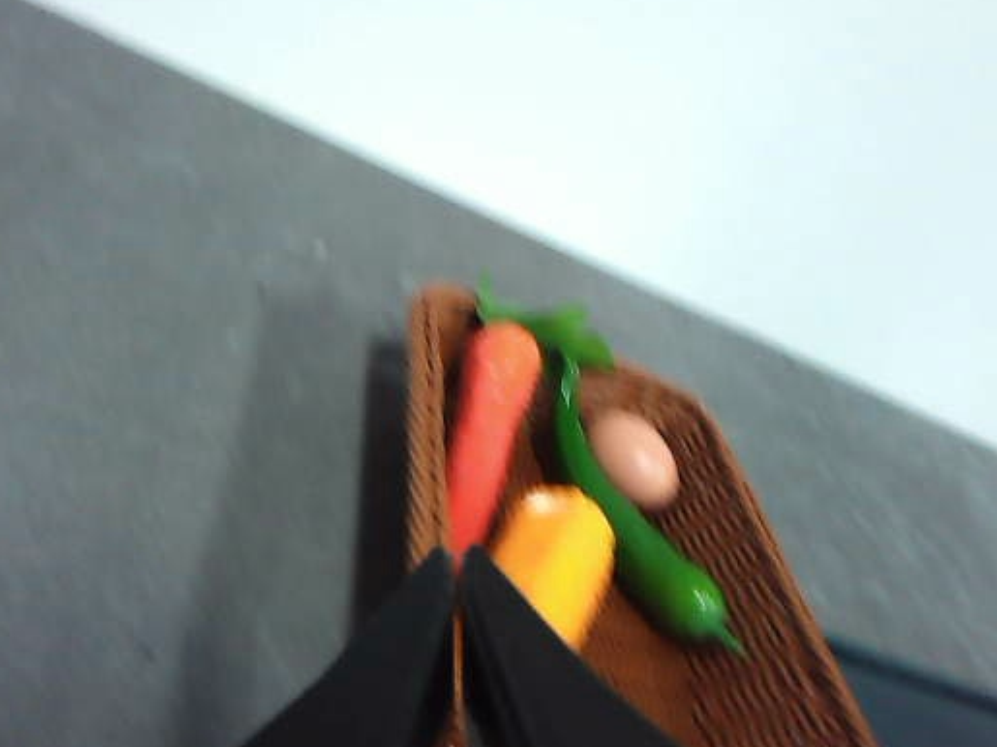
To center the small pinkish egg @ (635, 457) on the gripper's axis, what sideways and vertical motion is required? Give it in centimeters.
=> right: 9.3 centimeters, down: 14.1 centimeters
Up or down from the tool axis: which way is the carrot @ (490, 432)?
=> down
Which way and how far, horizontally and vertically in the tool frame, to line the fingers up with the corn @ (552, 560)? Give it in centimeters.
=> right: 3.6 centimeters, down: 12.1 centimeters
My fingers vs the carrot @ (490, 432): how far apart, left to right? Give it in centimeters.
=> right: 1.4 centimeters
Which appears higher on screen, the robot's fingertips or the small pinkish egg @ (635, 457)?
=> the small pinkish egg @ (635, 457)
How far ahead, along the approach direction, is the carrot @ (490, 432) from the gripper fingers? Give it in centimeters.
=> ~26.3 centimeters
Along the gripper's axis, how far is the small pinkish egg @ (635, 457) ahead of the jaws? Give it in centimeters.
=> ~31.4 centimeters
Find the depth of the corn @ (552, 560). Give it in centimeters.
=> ~34.0 centimeters
